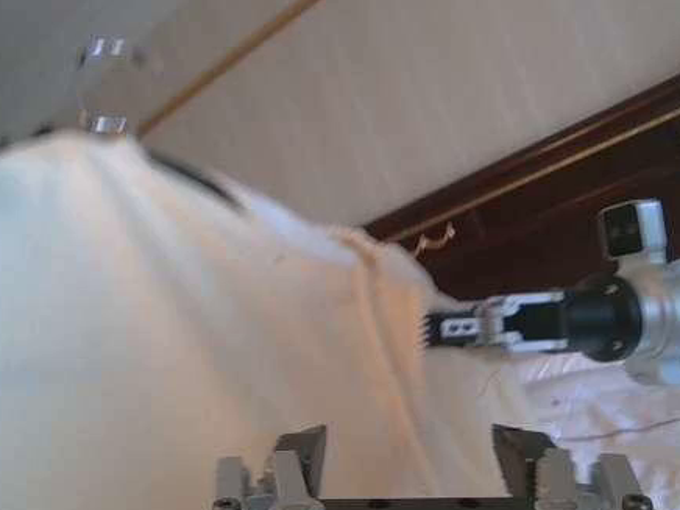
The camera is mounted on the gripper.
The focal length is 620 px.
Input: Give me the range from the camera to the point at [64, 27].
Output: 2.83 metres
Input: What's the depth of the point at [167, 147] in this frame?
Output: 2.70 metres
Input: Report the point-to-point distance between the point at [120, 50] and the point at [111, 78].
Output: 0.13 metres
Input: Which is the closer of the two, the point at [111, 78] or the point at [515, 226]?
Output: The point at [515, 226]
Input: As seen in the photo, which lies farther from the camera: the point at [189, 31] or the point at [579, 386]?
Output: The point at [189, 31]
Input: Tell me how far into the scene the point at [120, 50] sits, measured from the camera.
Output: 2.72 metres
